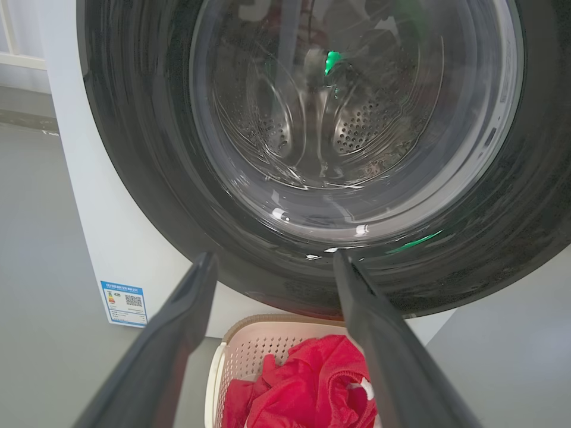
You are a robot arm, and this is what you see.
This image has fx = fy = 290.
The 3D distance between the surface at (x=197, y=35) and the surface at (x=213, y=66) comes to 1.2 inches.
In camera coordinates, the surface at (x=405, y=258) has a depth of 13.7 inches.
The range from the camera to the surface at (x=537, y=76) is 9.5 inches.
The camera sees the surface at (x=141, y=164) at a depth of 11.2 inches.
